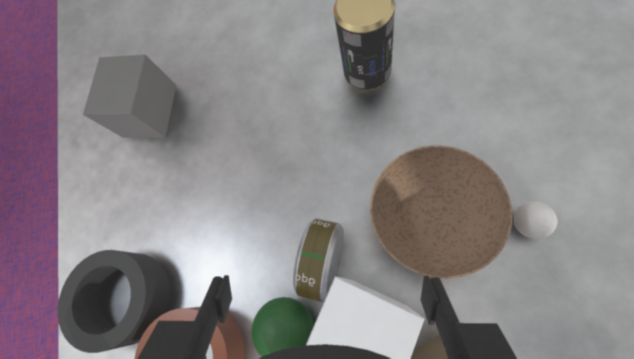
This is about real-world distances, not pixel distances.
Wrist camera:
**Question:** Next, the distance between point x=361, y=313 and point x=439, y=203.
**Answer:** ~21.6 cm

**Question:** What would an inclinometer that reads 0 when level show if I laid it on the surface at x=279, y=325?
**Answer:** ~16°

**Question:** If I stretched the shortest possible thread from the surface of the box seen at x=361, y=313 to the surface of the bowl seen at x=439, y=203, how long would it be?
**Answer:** ~3.4 cm

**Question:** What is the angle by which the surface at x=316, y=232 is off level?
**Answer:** ~35°

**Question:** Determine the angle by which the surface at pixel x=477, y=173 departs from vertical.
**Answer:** ~22°

